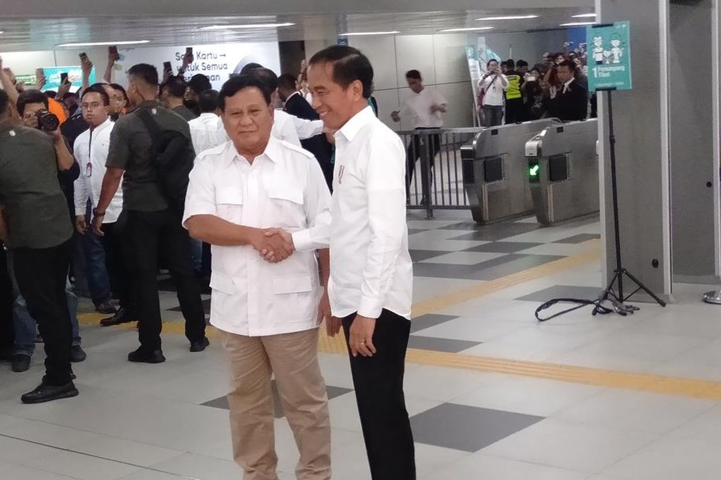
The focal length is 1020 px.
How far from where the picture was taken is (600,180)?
714cm

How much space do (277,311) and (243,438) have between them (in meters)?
0.50

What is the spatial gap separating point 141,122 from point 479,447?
314cm

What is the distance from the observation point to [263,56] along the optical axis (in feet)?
61.4

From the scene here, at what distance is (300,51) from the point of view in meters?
19.7

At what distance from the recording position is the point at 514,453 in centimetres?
432

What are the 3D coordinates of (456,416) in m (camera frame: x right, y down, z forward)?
(0.46, 0.85, 4.89)

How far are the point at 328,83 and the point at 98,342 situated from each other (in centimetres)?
448

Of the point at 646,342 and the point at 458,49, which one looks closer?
the point at 646,342

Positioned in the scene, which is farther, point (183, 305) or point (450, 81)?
point (450, 81)

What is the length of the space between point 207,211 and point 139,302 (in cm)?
291

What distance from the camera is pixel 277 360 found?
3.61 meters

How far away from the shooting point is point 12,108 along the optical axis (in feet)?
19.8

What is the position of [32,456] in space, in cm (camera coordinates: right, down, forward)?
(-154, 102, 481)

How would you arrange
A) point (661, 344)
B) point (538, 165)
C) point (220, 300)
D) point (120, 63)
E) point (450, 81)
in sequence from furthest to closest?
point (450, 81), point (120, 63), point (538, 165), point (661, 344), point (220, 300)

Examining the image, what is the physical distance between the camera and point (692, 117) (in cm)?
722

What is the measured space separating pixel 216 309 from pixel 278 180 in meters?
0.52

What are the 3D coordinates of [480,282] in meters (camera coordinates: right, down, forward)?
(0.96, 0.34, 8.16)

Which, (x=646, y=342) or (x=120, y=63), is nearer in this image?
(x=646, y=342)

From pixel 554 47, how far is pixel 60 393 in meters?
25.0

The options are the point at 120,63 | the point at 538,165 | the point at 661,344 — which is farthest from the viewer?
the point at 120,63

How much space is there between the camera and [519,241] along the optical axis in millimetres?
10109

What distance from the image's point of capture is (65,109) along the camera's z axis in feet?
32.7
